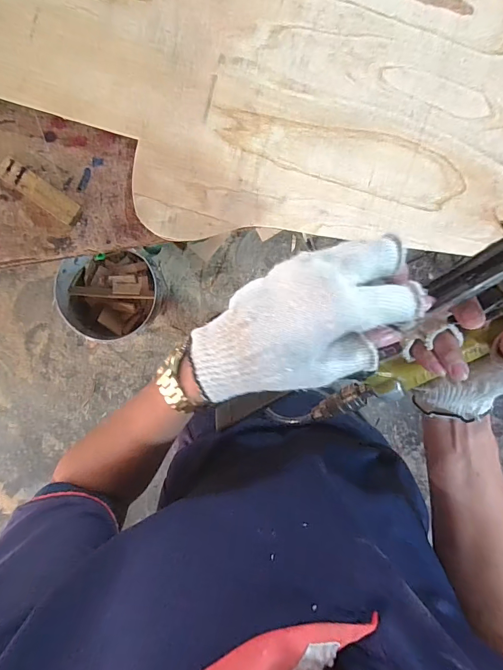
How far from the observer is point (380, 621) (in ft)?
0.696

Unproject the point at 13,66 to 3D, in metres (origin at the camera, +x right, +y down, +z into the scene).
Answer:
(-0.342, -0.386, 0.495)

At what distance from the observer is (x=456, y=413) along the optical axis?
0.354 m

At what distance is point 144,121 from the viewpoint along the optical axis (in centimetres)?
53.6

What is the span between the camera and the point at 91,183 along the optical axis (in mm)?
558

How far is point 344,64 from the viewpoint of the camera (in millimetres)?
567

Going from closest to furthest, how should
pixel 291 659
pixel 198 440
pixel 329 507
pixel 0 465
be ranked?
1. pixel 291 659
2. pixel 329 507
3. pixel 198 440
4. pixel 0 465

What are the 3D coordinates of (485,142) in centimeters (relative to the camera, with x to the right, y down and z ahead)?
(37.0, -31.0, 61.5)

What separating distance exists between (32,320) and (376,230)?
3.783ft

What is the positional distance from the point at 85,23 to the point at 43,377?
1090mm

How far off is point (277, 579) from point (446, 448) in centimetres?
21.5

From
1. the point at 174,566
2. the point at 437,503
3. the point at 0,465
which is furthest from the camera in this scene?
the point at 0,465

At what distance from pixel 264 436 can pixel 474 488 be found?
20.1cm

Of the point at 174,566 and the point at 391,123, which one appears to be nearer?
the point at 174,566

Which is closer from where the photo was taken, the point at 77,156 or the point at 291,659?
the point at 291,659

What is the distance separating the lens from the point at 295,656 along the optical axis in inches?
6.85

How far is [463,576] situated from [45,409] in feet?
4.352

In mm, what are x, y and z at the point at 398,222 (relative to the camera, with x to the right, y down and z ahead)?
(234, -184, 614)

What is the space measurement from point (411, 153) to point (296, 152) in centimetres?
18.4

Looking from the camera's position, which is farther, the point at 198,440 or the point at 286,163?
the point at 286,163

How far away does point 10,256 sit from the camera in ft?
1.810

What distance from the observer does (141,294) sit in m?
1.060

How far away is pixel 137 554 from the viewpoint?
248 mm
